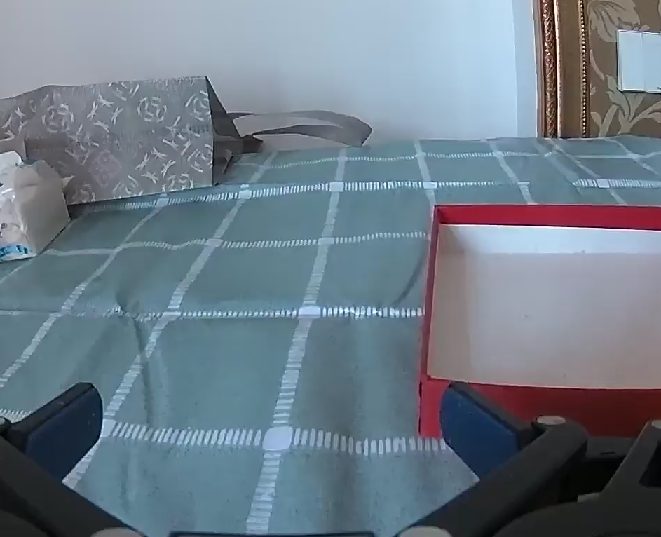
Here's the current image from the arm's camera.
Which sits further from the lens, the tray near (x=629, y=301) or the point at (x=409, y=207)?
=> point at (x=409, y=207)
Are the camera and the bench near (x=208, y=287) separated by more than 750 mm?
=> no
What's the as-the-crow-flies distance from the bench near (x=208, y=287) to the tray near (x=629, y=301), in millimeters? Leave out the unit.
=> 278
What's the z-distance of the point at (x=437, y=106) from the camera, in millimeters? Leave out the unit.
=> 772
distance camera the point at (x=307, y=395)
Answer in millimeters. Leave out the unit.
=> 248
